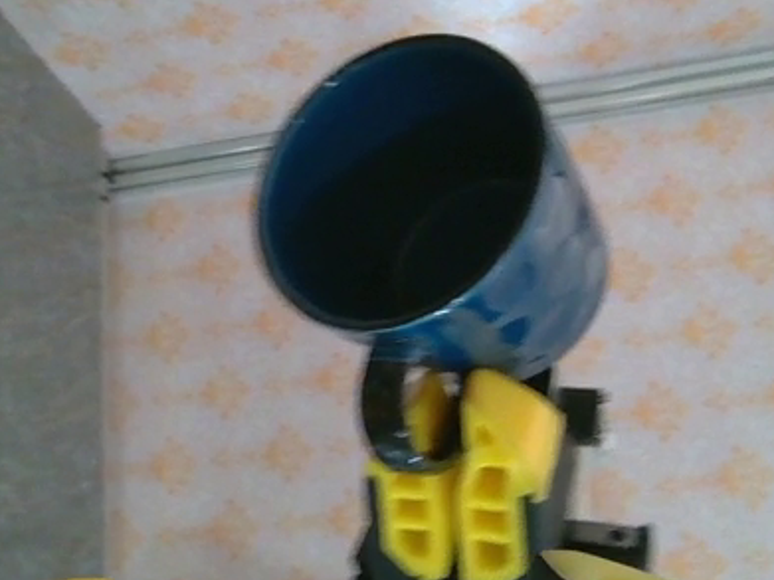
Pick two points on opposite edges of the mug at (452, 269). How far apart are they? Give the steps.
Actual size ≈ 10.8 cm
Edge pixels: (335, 72), (517, 377)
Size in the image = √((517 − 335)² + (377 − 72)²) = 355 px
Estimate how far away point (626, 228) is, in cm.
80.5
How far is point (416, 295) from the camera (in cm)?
27.8
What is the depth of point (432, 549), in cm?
24.1
